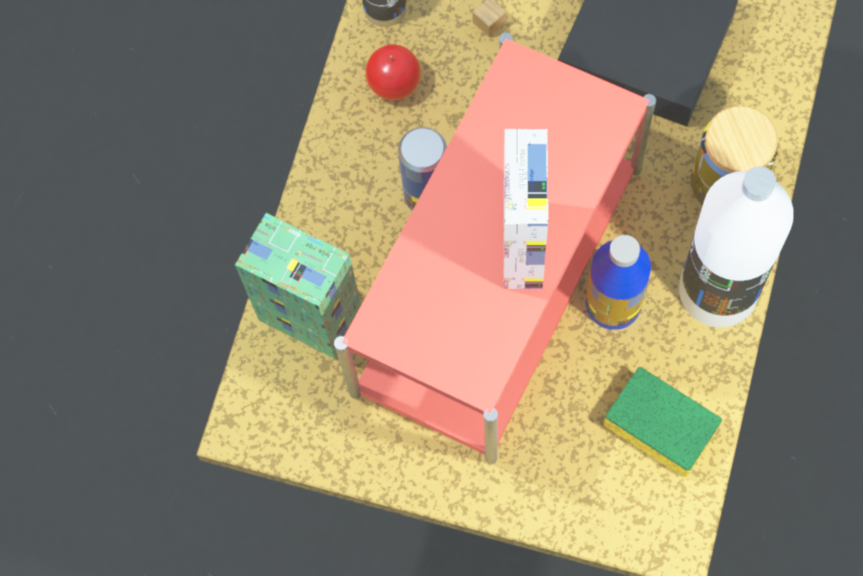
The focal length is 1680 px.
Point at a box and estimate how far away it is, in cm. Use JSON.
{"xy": [525, 208], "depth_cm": 152.5}
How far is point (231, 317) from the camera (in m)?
2.605
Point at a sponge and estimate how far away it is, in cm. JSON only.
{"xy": [662, 421], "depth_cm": 178.8}
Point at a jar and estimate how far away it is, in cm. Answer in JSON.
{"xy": [733, 147], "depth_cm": 179.2}
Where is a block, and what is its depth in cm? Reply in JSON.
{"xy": [489, 17], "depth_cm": 196.5}
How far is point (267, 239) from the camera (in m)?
1.717
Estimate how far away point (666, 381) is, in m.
1.841
